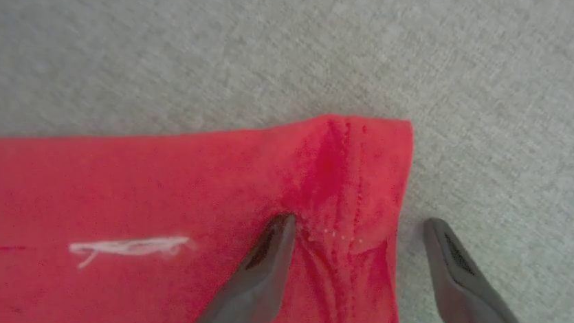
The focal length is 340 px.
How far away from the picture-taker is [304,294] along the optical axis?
0.094 m

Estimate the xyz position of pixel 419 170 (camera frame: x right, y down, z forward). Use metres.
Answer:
(0.039, 0.002, 0.095)

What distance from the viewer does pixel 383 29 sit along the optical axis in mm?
98

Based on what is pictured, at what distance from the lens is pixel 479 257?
94 millimetres

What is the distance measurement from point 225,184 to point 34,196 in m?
0.047

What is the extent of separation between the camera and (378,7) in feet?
0.322

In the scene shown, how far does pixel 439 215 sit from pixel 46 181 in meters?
0.106

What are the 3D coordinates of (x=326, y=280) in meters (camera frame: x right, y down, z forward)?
(0.011, 0.033, 0.093)

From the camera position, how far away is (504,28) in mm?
99

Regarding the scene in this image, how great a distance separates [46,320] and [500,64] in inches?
5.77

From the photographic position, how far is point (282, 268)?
0.086 m

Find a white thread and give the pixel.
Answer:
(129,247)

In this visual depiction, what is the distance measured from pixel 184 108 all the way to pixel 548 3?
0.118 metres

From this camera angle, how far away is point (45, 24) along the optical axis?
3.82 inches

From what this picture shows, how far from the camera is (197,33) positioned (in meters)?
0.097
